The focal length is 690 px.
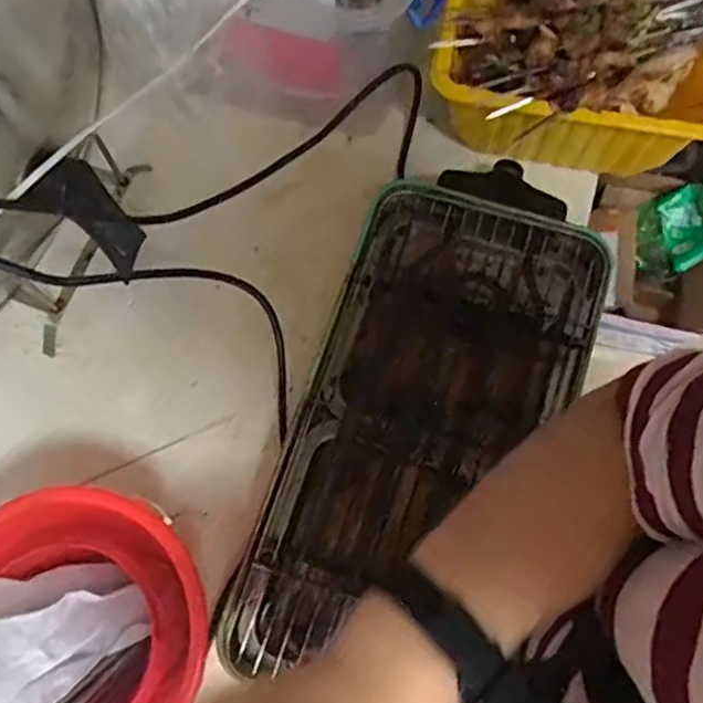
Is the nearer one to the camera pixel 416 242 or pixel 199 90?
pixel 416 242

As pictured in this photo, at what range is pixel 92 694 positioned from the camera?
19.55 inches

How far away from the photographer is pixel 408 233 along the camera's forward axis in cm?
64.2

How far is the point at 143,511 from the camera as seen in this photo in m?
0.483

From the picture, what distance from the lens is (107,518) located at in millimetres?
481

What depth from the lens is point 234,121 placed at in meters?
0.726

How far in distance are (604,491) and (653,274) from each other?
3.704ft

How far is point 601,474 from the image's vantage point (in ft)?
1.264

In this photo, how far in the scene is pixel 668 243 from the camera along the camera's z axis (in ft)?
4.384

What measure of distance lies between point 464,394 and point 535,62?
29.3 centimetres

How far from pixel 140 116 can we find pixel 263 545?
18.15 inches

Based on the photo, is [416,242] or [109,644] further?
[416,242]

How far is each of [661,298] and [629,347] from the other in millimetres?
119

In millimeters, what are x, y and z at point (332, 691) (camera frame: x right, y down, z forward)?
(-8, 149, 301)

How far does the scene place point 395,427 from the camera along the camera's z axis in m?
0.618

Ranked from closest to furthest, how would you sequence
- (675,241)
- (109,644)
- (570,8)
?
(109,644)
(570,8)
(675,241)

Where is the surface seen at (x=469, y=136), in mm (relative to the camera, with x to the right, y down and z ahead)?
(122, -223, 719)

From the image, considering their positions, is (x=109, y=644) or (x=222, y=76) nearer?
(x=109, y=644)

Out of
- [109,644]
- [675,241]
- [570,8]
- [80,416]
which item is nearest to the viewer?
[109,644]

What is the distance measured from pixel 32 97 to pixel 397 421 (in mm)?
480

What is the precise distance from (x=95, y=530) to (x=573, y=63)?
519mm

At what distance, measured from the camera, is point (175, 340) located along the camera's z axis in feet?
2.290

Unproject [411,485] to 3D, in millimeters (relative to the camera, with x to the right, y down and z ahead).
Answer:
(52, 117, 599)
